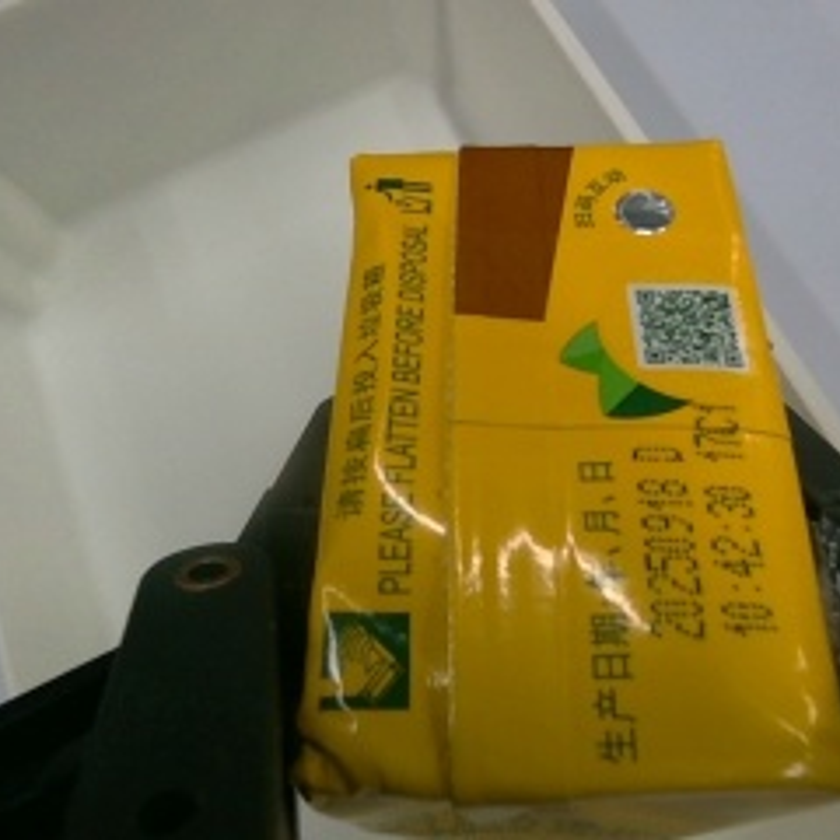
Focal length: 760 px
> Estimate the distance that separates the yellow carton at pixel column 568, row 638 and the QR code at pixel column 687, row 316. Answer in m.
0.036
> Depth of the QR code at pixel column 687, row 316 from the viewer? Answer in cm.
8.1
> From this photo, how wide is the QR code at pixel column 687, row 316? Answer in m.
0.011
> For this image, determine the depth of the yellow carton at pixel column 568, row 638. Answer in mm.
67
